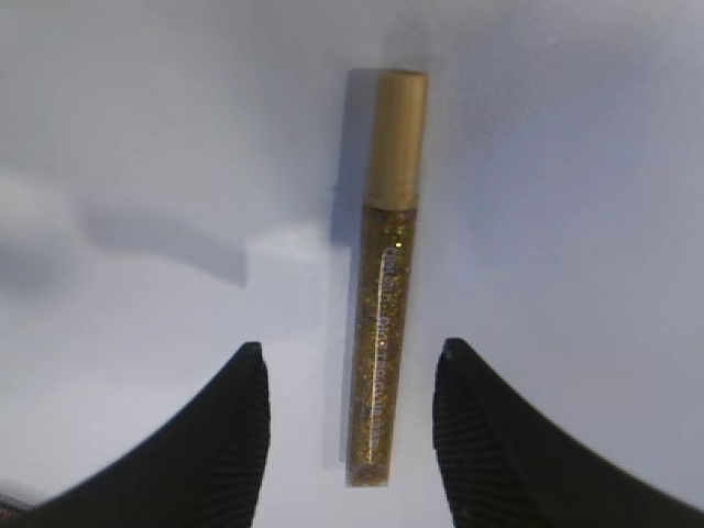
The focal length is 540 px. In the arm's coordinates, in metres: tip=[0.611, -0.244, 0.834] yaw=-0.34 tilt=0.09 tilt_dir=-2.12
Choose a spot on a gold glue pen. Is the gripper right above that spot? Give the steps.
Gold glue pen: pixel (380, 281)
Spot straight below the gripper: (349, 270)
Error right in the picture ≈ 0.008 m
Error up in the picture ≈ 0.003 m
Picture right, in the arm's axes = (cos(yaw), sin(yaw)) = (cos(-0.34), sin(-0.34)) = (0.943, -0.333)
Picture up, in the arm's axes = (-sin(yaw), cos(yaw)) = (0.333, 0.943)
Move = error right × picture right + error up × picture up = 0.008 × (0.943, -0.333) + 0.003 × (0.333, 0.943) = (0.009, 0.000) m
New position = tip + move = (0.611, -0.244) + (0.009, 0.000) = (0.620, -0.244) m
Length of the move = √(0.009² + 0.000²) = 0.009 m
Lined up (within 0.02 m)? 0.009 < 0.02, so yes
